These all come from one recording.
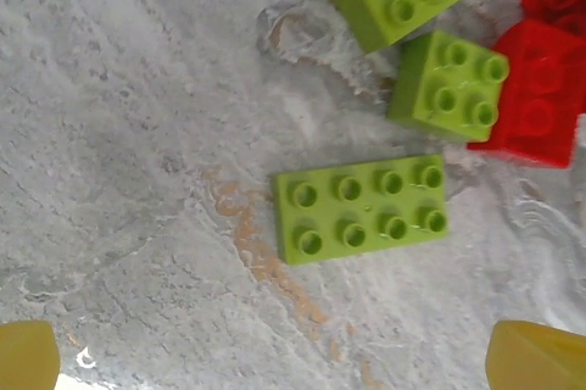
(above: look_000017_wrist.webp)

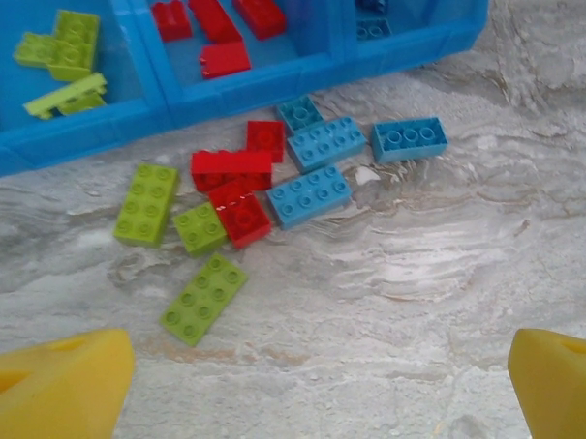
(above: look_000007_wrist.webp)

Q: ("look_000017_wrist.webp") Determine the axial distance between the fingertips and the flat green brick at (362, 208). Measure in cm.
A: About 7.7 centimetres.
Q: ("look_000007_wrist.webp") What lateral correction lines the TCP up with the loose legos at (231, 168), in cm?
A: Close to 7.0 centimetres left.
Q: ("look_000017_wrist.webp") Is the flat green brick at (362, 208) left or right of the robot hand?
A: Right.
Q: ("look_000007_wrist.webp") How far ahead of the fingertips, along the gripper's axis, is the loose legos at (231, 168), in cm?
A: I'd say 21.5 centimetres.
